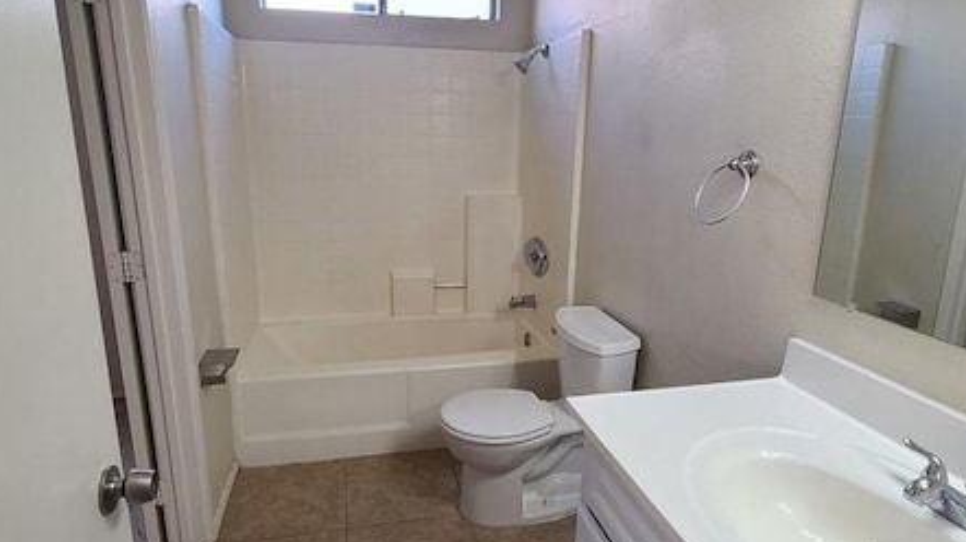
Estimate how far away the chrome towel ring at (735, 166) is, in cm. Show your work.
Edges: (755, 151), (699, 222)
Physical size ≈ 22.0 cm
Size in the image = √((755 − 699)² + (222 − 151)²) = 90 px
Focal length ≈ 580 px
Distance from the camera = focal length × physical size ÷ size in the image = 580 × 22.0 ÷ 90 = 141.8 cm
